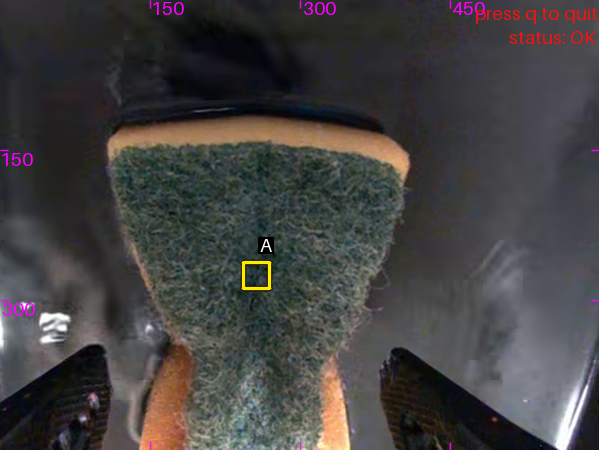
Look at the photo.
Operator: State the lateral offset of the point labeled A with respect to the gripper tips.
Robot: 0.3 centimeters right.
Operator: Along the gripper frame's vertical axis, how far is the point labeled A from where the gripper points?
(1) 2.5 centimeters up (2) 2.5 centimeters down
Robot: 1
